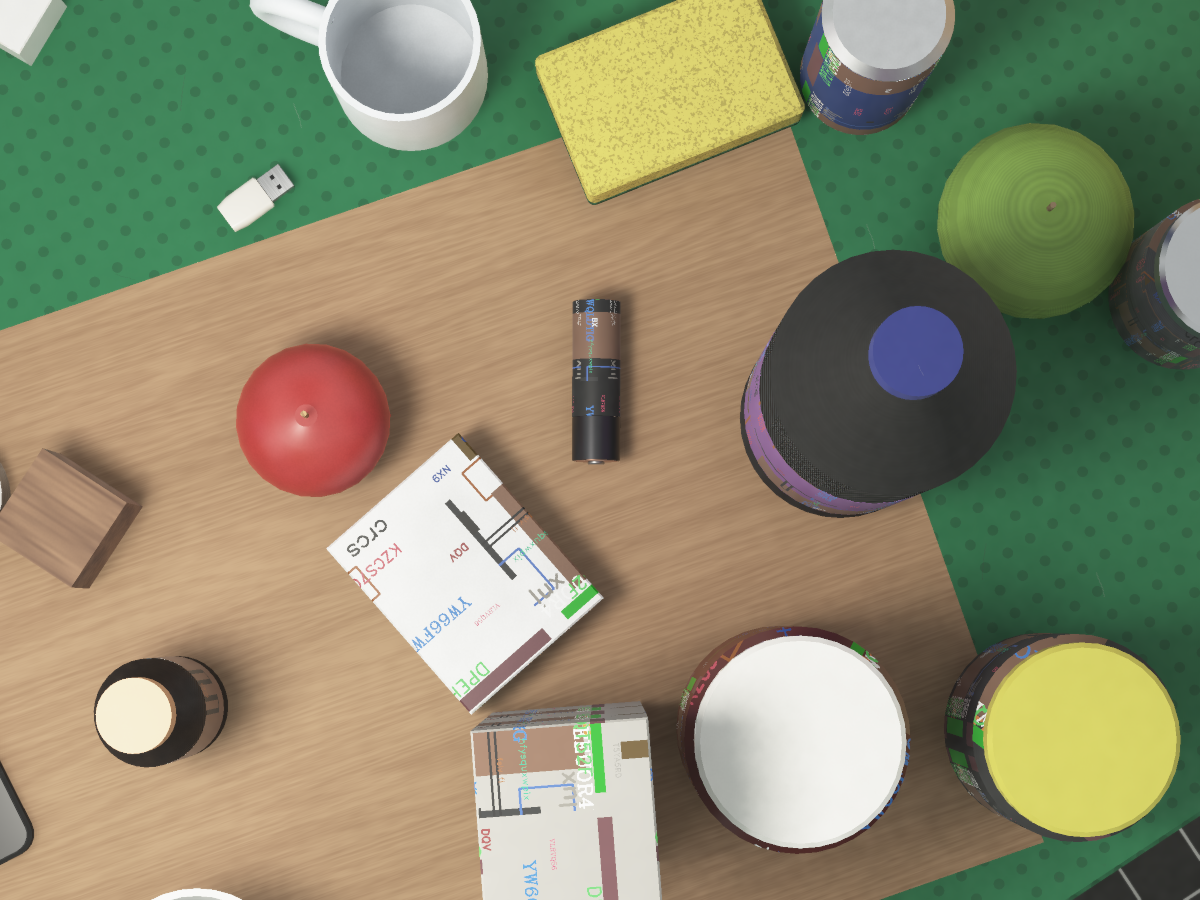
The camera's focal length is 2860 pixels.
(1) Estimate depth: the block at (x=65, y=519).
Solution: 121 centimeters
(2) Estimate depth: the mug at (x=394, y=63).
Solution: 126 centimeters
(3) Estimate depth: the box at (x=566, y=804).
Solution: 103 centimeters
(4) Estimate depth: the plug at (x=255, y=198).
Solution: 126 centimeters
(5) Estimate depth: the spot at pixel (x=190, y=719).
Solution: 116 centimeters
(6) Estimate depth: the spot at pixel (x=1169, y=373).
Solution: 126 centimeters
(7) what is distance of the spot at pixel (x=1182, y=21) to the camera
Solution: 127 centimeters
